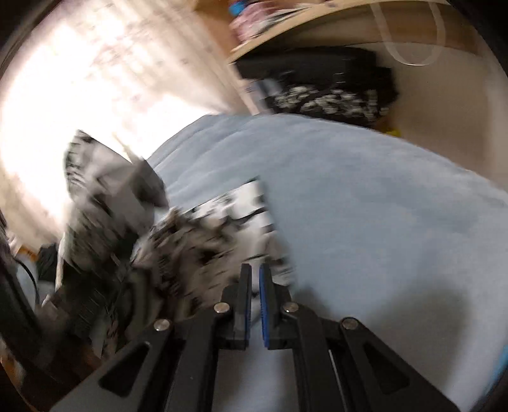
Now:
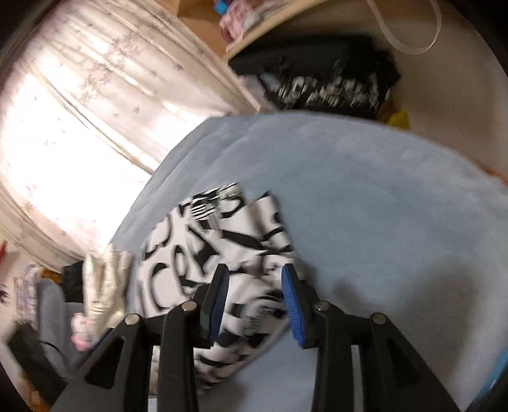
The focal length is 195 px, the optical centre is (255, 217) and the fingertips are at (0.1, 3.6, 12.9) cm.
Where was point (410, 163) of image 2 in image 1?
[402, 159]
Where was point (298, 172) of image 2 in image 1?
[289, 161]
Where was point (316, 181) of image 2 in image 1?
[306, 169]
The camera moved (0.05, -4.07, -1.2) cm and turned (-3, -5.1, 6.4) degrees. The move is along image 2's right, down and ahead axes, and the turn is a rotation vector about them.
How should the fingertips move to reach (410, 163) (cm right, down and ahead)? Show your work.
Same point in image 1: (402, 159)
Lens distortion: too large to triangulate
Estimated depth ≈ 19.0 cm
Right of the camera ≈ 20.7 cm
Down from the camera ≈ -7.3 cm
Offset = (right, down, depth) - fingertips = (20.7, -7.3, 19.0) - (0.1, 3.6, 12.9) = (20.6, -10.9, 6.1) cm
Is that point where the fingertips would close? no
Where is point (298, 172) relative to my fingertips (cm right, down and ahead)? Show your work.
Same point in image 1: (289, 161)
Lens distortion: small
With the camera's turn undone = (289, 161) rotated by (3, 5.1, -6.4) degrees = (301, 144)
Parallax in y = 144 - 172 = -28 px
Pixels from centre = 144 - 217 = -73 px
Depth = (focal length × move down - pixels from centre × move ahead) / parallax = (195 × (-4.07) - (-73) × (-1.2)) / (-28) = (-793.65 - 87.6) / (-28) = -881.25 / (-28) = 31.5 cm
Right of the camera ≈ 7.2 cm
Down from the camera ≈ -7.6 cm
Offset = (right, down, depth) - fingertips = (7.2, -7.6, 31.5) - (0.1, 3.6, 12.9) = (7.1, -11.2, 18.6) cm
Is that point where the fingertips would close? no
